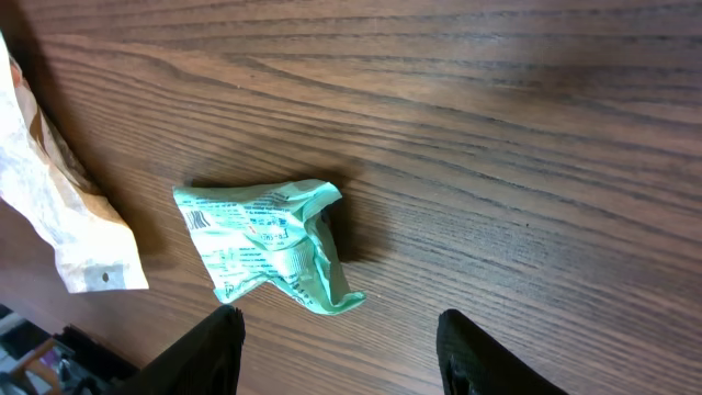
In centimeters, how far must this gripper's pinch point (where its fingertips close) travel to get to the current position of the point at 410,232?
8.1

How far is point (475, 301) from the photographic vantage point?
168 mm

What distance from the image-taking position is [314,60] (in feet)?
0.497

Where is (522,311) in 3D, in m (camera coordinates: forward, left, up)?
(0.160, -0.079, -0.052)

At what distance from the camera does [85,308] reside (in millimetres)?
406

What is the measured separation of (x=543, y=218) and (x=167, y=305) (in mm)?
304

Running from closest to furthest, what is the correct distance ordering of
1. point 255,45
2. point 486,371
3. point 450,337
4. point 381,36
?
point 486,371 → point 450,337 → point 381,36 → point 255,45

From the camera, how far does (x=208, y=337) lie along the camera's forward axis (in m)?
0.074

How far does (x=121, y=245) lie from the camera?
258 mm

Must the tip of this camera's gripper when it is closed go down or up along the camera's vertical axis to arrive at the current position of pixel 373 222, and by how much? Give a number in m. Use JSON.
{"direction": "up", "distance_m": 0.022}

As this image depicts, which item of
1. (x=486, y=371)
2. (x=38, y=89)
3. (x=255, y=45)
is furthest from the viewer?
(x=38, y=89)

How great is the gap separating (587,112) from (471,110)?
3.7cm

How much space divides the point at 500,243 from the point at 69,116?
0.291m

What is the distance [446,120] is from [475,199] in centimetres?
3.5

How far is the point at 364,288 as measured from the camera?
7.73 inches

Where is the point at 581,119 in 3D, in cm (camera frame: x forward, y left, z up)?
(11.9, -7.9, 2.6)

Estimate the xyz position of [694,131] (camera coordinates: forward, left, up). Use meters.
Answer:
(0.108, -0.106, 0.020)

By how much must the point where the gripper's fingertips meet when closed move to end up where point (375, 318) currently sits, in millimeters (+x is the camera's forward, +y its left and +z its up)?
(108, -16, -35)

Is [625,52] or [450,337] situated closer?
[450,337]

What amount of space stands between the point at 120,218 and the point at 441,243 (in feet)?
0.738

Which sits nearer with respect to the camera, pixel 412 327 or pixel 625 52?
pixel 625 52

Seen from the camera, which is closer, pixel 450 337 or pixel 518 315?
pixel 450 337

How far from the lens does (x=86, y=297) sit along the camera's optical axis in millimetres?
389

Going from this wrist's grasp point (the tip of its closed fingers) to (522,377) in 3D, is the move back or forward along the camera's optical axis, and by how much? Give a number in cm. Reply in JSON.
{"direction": "back", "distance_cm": 3.6}

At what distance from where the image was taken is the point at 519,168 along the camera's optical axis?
0.134 metres

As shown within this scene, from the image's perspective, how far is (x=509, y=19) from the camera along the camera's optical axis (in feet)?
0.379

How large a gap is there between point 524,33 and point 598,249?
3.33 inches
